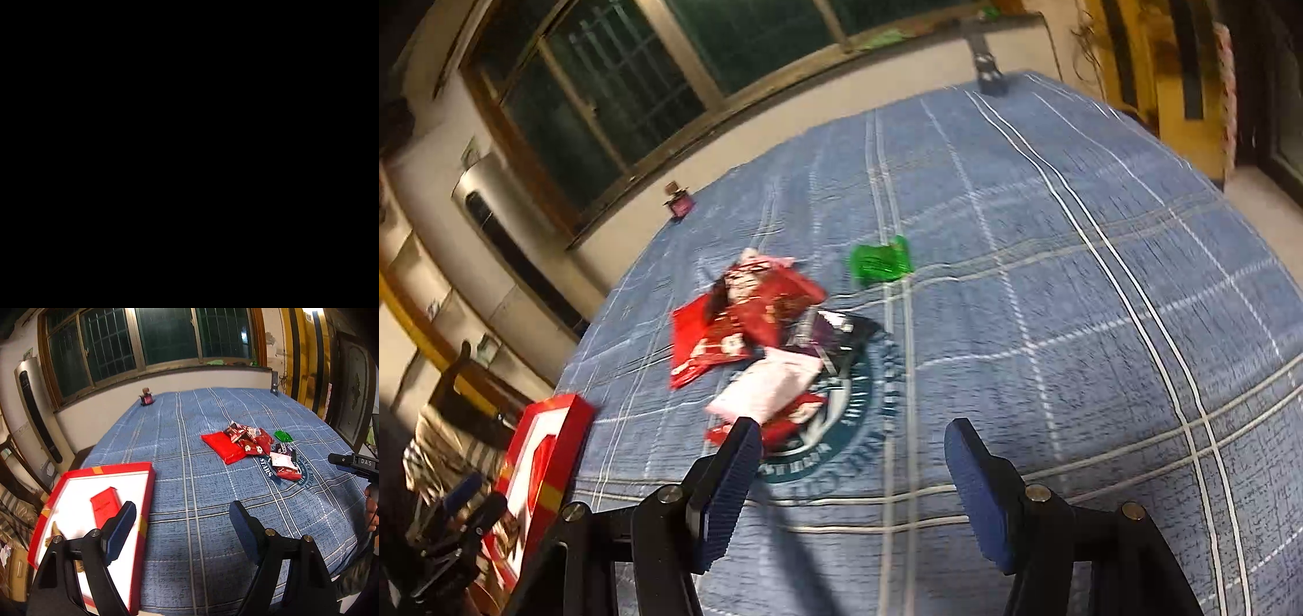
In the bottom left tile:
depth of point 167,344 = 114.6 cm.
camera range to point 222,463 = 30.1 cm.
point 149,385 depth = 131.0 cm.
the blue plaid bedspread at 189,450 distance to camera = 35.0 cm.
distance between the blue plaid bedspread at 189,450 and point 167,344 = 146.4 cm.
